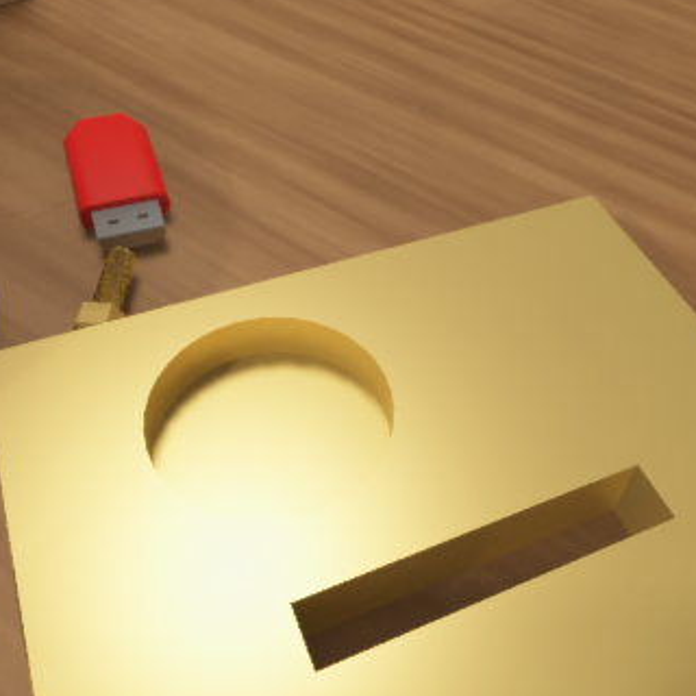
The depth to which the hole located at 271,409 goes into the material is 1.0 cm.
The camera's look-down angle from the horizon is 51°.
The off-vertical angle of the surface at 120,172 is 90°.
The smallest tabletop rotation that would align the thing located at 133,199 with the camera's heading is 21°.
